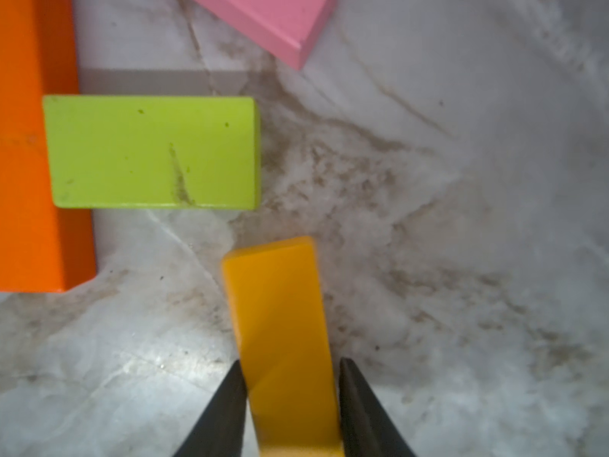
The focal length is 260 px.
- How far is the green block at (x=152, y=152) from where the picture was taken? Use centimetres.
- 7 centimetres
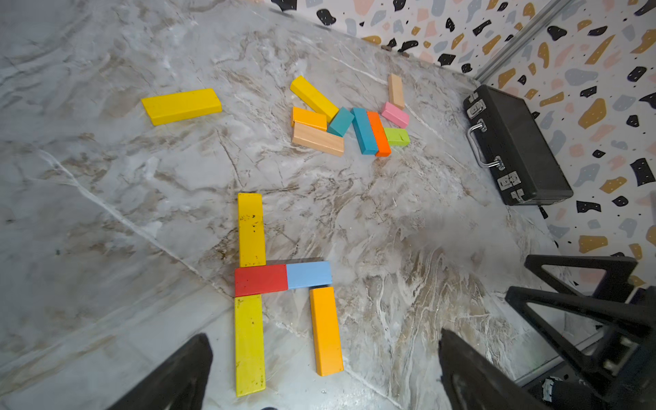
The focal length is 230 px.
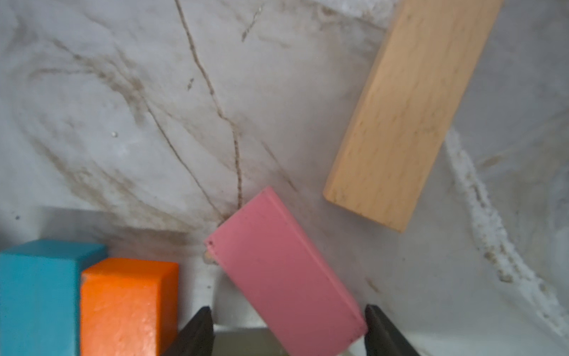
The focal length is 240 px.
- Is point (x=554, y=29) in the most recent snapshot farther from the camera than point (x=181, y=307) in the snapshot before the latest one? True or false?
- False
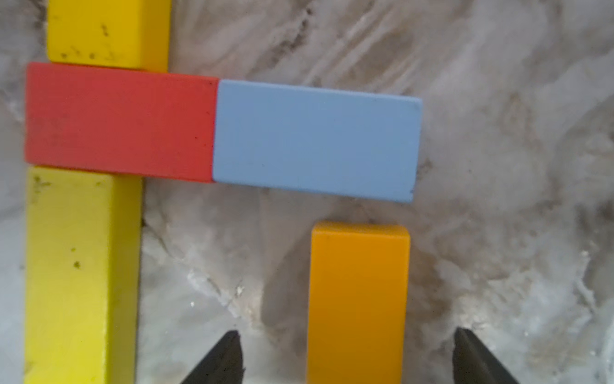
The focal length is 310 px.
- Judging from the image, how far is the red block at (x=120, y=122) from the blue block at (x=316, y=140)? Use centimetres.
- 6 centimetres
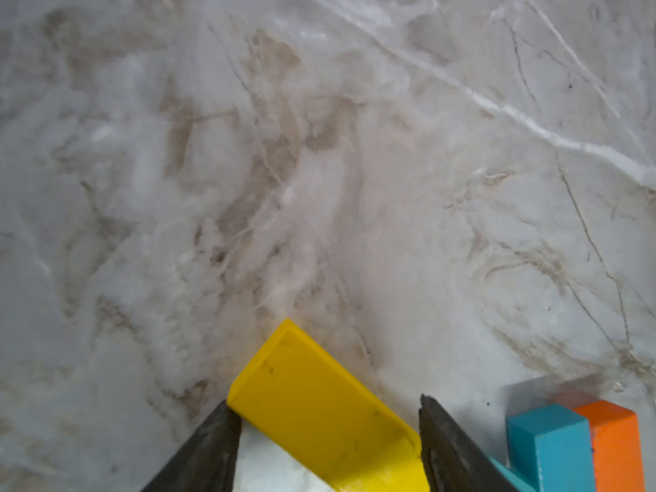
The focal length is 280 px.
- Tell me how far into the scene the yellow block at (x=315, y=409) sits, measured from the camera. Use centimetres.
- 9 centimetres
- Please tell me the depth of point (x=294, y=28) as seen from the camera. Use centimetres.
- 11 centimetres
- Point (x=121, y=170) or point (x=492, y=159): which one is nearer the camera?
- Point (x=121, y=170)
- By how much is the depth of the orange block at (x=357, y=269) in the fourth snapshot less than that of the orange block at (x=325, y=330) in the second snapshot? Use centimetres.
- 19 centimetres
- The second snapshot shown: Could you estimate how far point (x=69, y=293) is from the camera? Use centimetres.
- 21 centimetres
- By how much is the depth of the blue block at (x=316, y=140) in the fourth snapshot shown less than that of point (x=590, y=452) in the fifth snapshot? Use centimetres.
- 3 centimetres
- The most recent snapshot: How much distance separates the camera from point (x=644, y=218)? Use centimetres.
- 15 centimetres
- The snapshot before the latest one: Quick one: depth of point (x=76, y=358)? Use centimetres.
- 11 centimetres
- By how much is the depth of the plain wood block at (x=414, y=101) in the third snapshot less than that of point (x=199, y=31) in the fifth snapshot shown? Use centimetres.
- 2 centimetres
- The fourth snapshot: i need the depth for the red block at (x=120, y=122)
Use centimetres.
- 10 centimetres
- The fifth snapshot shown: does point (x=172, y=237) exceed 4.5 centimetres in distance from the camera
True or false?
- True
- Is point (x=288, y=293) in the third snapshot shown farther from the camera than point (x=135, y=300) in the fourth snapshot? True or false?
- False
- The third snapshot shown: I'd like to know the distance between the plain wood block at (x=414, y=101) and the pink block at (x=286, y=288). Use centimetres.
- 7 centimetres
